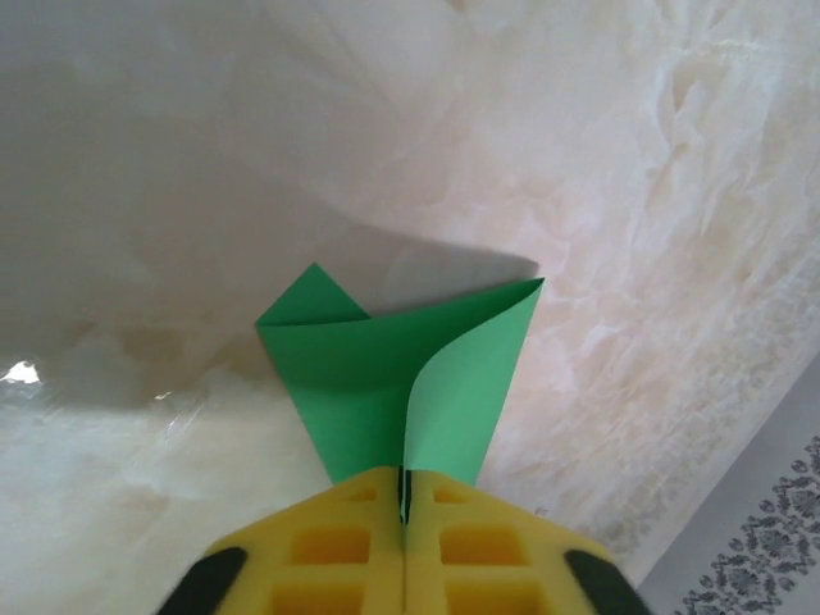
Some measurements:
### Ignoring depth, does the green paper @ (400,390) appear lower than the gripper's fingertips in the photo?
no

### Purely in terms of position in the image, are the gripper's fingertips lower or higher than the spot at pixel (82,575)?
higher

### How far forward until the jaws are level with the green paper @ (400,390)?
3.0 cm

